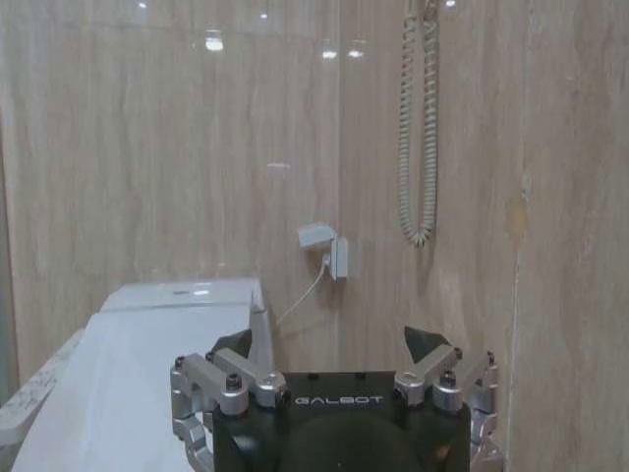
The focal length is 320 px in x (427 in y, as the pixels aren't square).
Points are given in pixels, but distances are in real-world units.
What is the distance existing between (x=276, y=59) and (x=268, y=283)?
1.736ft

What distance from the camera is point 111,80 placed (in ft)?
2.971

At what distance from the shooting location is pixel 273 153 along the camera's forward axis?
0.995 metres

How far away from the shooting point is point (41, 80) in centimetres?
87.5

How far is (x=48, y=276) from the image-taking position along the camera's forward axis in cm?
91.2

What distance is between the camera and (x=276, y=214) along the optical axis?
3.321 ft

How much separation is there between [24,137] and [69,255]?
26.8cm

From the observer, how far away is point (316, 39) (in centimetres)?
99.1

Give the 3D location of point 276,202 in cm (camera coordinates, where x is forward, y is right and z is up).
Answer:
(100.9, -12.9, 9.3)

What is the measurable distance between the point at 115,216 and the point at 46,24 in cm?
43.1

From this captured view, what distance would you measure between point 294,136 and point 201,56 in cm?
32.4

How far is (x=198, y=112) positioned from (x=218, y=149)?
101 millimetres

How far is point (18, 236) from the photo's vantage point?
0.893 meters

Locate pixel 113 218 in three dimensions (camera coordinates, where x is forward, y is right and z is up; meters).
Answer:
(0.927, -0.602, 0.049)

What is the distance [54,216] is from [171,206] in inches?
12.69

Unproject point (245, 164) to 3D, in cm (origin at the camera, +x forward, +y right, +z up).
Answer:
(98.5, -22.4, 17.8)

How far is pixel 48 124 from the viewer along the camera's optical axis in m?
0.883

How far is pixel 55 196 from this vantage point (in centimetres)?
89.9
